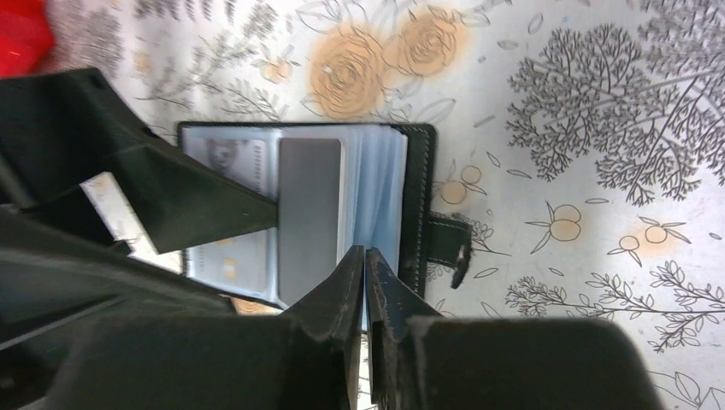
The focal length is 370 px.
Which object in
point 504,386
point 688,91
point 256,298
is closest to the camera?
point 504,386

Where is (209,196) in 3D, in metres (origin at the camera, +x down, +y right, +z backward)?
(-0.006, -0.080, -0.188)

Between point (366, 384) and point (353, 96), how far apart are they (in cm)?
14.8

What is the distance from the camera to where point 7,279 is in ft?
0.368

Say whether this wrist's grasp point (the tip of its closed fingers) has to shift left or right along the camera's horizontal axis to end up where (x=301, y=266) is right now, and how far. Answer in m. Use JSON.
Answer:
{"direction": "left", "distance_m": 0.031}

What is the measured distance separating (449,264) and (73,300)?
14.2 cm

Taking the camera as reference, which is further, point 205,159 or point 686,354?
point 205,159

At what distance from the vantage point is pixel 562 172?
0.483 feet

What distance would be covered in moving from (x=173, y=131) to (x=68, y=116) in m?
0.064

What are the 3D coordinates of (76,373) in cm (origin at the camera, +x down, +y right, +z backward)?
(1.4, -2.4, -3.1)

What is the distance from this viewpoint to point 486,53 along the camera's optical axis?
0.155 m

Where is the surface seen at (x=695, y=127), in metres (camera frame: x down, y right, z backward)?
(-0.029, 0.116, -0.129)

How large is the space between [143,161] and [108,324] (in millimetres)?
174

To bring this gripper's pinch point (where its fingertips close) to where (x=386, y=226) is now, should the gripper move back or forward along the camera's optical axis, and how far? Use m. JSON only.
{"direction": "forward", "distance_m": 0.019}

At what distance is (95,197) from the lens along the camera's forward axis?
0.904 feet

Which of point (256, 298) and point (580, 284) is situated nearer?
point (580, 284)

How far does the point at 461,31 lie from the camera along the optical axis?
0.518 ft

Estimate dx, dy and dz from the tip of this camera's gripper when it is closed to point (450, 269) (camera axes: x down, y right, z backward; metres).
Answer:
(0.009, 0.039, -0.020)

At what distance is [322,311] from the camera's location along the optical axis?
3.19 inches

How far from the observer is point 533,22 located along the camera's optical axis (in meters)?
0.146

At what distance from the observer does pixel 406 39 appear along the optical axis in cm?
16.8

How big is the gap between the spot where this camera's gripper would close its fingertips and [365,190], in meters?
0.028

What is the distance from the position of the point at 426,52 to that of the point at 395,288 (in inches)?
4.53

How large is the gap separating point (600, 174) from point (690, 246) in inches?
1.54

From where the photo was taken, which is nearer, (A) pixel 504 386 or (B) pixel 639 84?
(A) pixel 504 386

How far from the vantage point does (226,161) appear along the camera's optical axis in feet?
0.693

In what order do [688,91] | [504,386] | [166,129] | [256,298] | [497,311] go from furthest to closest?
[166,129] → [256,298] → [497,311] → [688,91] → [504,386]
